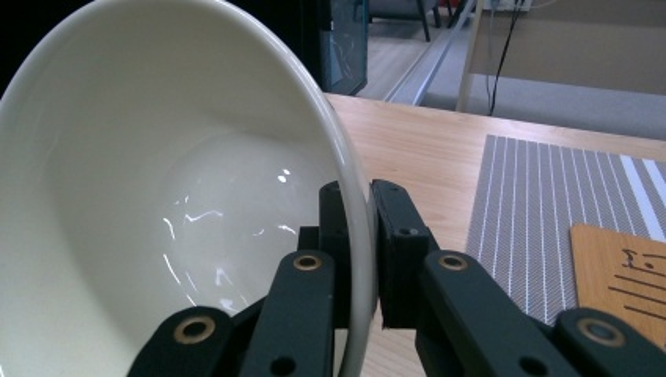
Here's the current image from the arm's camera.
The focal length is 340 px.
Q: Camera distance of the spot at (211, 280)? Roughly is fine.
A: 15cm
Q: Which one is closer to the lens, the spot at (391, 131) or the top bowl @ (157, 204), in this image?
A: The top bowl @ (157, 204)
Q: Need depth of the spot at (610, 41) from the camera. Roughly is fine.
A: 125cm
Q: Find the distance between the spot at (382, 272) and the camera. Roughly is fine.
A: 8cm
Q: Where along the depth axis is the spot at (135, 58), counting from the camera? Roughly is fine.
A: 12cm
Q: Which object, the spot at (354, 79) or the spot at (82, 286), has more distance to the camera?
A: The spot at (354, 79)
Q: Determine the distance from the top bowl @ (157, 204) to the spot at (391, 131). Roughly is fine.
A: 37cm
